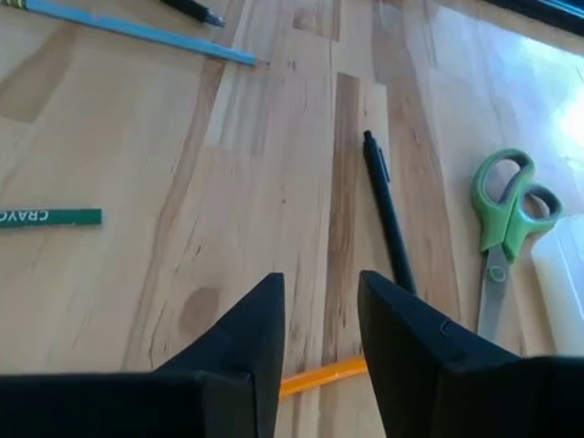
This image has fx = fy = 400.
The depth of the orange pencil at <325, 377> is 193 millimetres.
The green crayon at <13, 219> lies at roughly 185 millimetres from the camera.
The orange pencil at <325, 377> and the green crayon at <13, 219> sit about 168 millimetres from each other.
The depth of the surface at <224, 263> is 212 millimetres.
The surface at <236, 183> is at a depth of 241 millimetres.
The z-distance from the camera to the surface at <419, 251> is 256 millimetres.
Subtracting the depth of the surface at <68, 295> from that of the surface at <43, 140> gives 36 millimetres.
The surface at <529, 326> has a depth from the camera of 251 millimetres.
